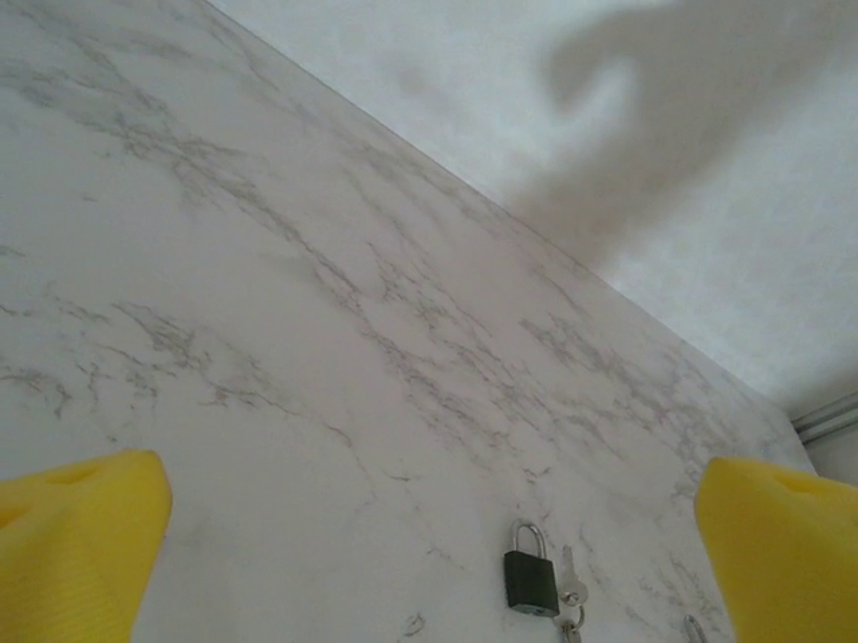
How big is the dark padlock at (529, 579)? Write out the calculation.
Real span ~ 5.3 cm
Endpoints: (523, 522), (534, 615)
Span in the image = sqrt((534 - 523)**2 + (615 - 522)**2) = 94 px
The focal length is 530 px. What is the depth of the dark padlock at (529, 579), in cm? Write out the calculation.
Depth = focal length * real span / span in the image = 530 * 5.3 / 94 = 29.9 cm
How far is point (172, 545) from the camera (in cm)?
20.1
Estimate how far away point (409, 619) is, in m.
0.24
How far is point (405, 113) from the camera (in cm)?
51.0
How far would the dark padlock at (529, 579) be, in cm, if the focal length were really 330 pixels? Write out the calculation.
Depth = focal length * real span / span in the image = 330 * 5.3 / 94 = 18.6 cm
